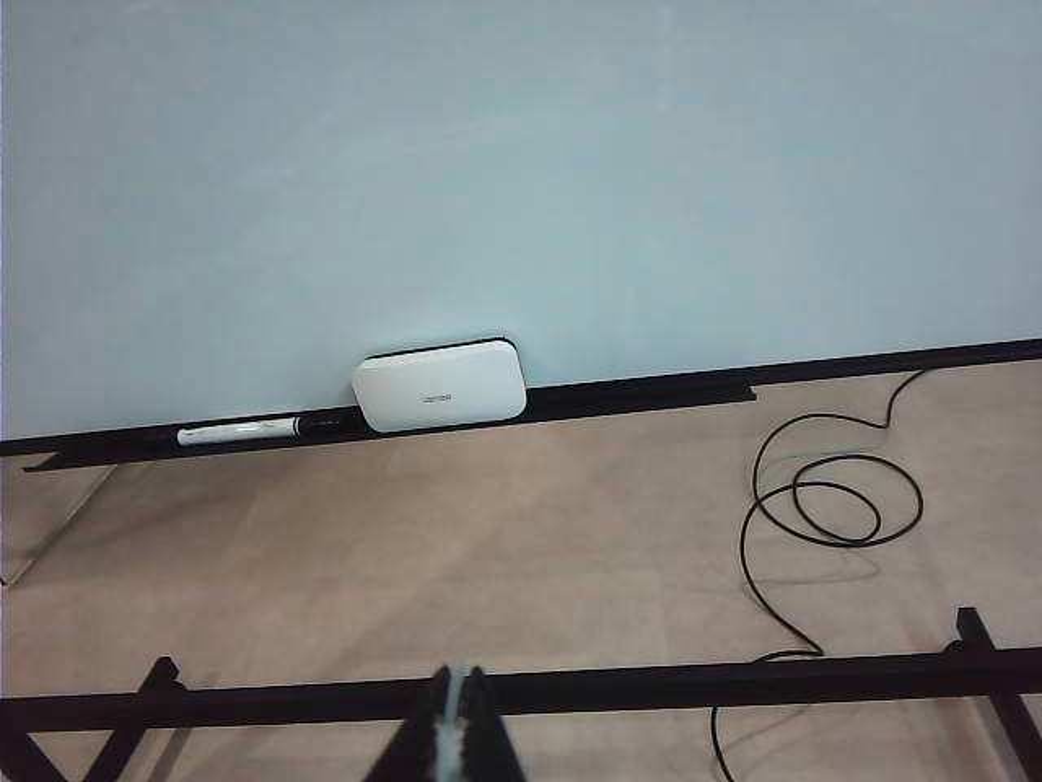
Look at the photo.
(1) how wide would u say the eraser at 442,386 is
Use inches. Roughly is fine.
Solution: Probably around 2 inches.
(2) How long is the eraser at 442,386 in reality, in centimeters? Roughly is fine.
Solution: Around 13 centimeters, longest side.
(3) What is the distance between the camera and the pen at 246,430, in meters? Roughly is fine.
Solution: 0.61 meters.
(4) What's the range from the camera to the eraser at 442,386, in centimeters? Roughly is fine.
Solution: Around 55 centimeters.
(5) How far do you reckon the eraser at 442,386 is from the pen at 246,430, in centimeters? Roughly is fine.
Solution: That's roughly 18 centimeters.
